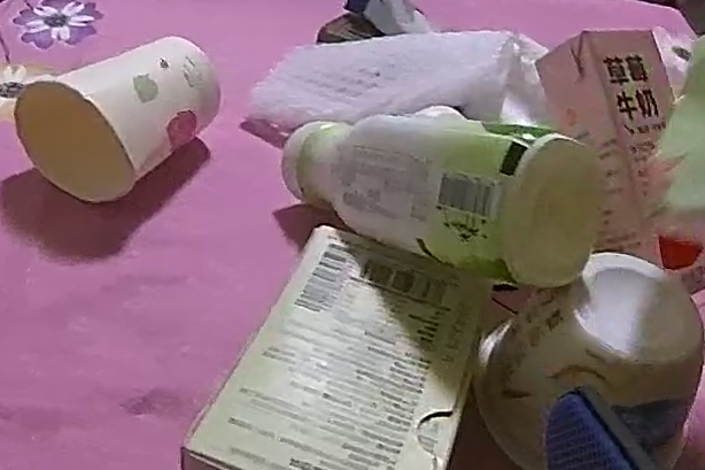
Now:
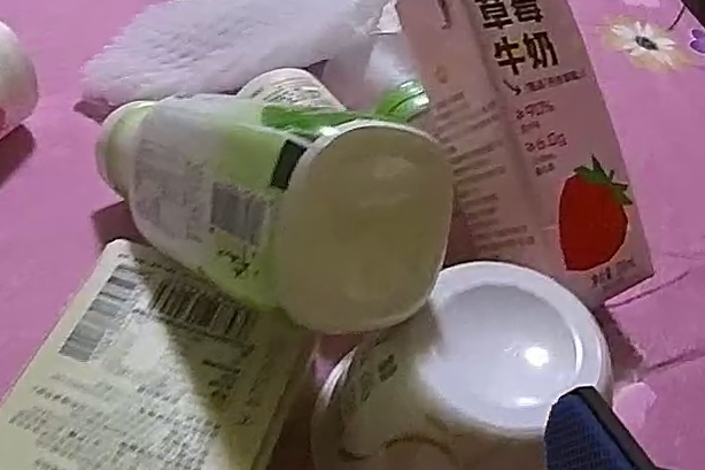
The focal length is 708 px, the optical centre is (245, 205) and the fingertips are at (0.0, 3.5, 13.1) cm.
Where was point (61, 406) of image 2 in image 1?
[304, 343]
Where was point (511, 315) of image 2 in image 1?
[637, 290]
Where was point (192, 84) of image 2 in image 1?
[356, 113]
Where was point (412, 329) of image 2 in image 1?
[571, 293]
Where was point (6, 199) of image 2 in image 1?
[192, 196]
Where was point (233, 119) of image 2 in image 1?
[451, 129]
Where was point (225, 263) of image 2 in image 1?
[451, 232]
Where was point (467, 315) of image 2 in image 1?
[607, 287]
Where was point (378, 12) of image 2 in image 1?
[511, 67]
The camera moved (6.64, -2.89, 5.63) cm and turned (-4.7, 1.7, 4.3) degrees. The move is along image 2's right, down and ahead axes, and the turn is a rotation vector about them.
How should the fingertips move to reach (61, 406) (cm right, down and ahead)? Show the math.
Same point in image 1: (304, 343)
Lens distortion: large, but it mostly cancels out here
With the camera's turn undone = (304, 343) rotated by (4.7, -1.7, -4.3) degrees = (290, 279)
Shift in x = 290 - 61 = 229 px
Pixels from centre = 290 - 245 = 45 px
Depth = (focal length * move right - pixels from centre * move ahead) / shift = (708 * 6.64 - 45 * 5.63) / 229 = (4701.12 - 253.35) / 229 = 4447.77 / 229 = 19.4 cm
Right of the camera: about -5.3 cm
Down from the camera: about 5.8 cm
From the fingertips = (right, down, depth) - fingertips = (-5.3, 5.8, 19.4) - (0.0, 3.5, 13.1) = (-5.3, 2.3, 6.3) cm
Between the fingers? no
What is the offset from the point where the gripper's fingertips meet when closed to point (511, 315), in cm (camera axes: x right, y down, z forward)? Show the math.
Same point in image 1: (637, 290)
Lens distortion: large, but it mostly cancels out here
With the camera's turn undone = (637, 290) rotated by (4.7, -1.7, -4.3) degrees = (611, 203)
Shift in y = 203 - 315 = -112 px
Pixels from centre = 203 - 205 = -2 px
Depth = (focal length * move down - pixels from centre * move ahead) / shift = (708 * (-2.89) - (-2) * 5.63) / (-112) = (-2046.12 - (-11.26)) / (-112) = -2034.86 / (-112) = 18.2 cm
Right of the camera: about 7.3 cm
Down from the camera: about 3.0 cm
From the fingertips = (right, down, depth) - fingertips = (7.3, 3.0, 18.2) - (0.0, 3.5, 13.1) = (7.3, -0.5, 5.1) cm
Between the fingers? no
